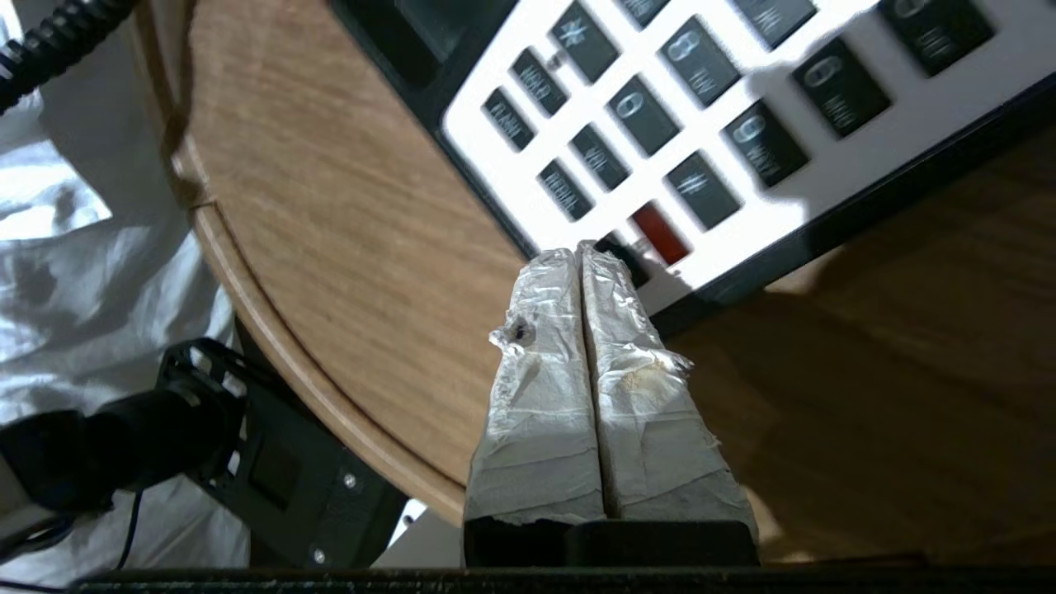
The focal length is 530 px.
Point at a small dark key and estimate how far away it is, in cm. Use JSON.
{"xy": [615, 248], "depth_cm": 11.8}
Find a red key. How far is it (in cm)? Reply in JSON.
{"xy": [657, 230], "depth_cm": 11.1}
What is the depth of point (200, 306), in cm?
64.2
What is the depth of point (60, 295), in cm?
52.5
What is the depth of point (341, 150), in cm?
19.3
